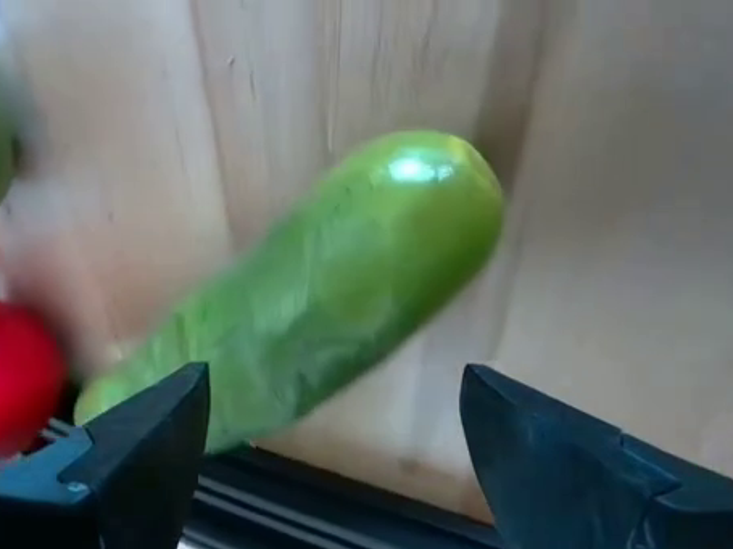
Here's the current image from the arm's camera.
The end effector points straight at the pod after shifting 3 mm left and 21 mm up.
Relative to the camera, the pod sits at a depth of 108 mm.
